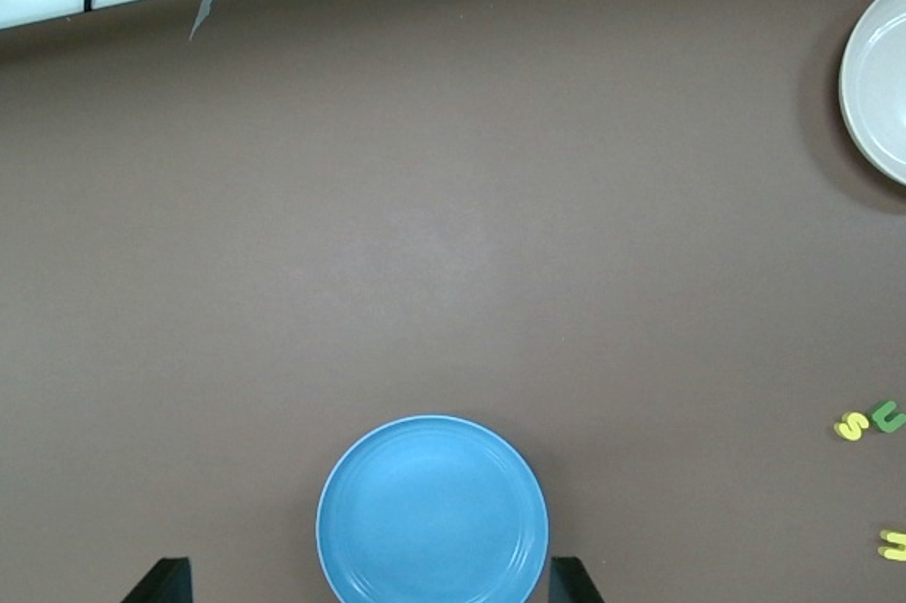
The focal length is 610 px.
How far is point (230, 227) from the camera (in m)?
0.545
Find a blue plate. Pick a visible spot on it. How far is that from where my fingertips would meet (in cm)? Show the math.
Where the fingertips would meet: pixel (372, 570), depth ≈ 16.4 cm
Blue plate: pixel (431, 520), depth ≈ 53.3 cm
Forward = object depth - fingertip depth = 53.3 - 16.4 = 36.9 cm
Right of the fingertips ≈ 2.9 cm
Down from the fingertips ≈ 9.6 cm
Distance = √(forward² + right² + down²) = √(36.9² + 2.9² + 9.6²) = 38.2 cm
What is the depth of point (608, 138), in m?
0.535
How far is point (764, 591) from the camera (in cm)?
52.9
